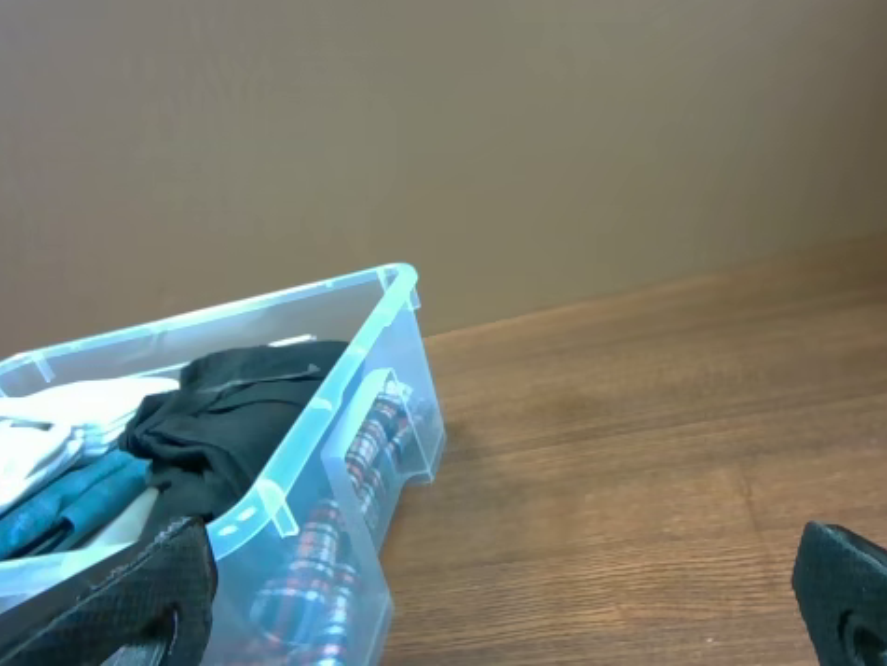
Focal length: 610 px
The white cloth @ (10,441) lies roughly 15 in from the fingertips.
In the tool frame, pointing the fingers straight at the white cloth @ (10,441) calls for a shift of 11 in left and 5 in down.
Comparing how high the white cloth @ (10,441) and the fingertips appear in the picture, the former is higher.
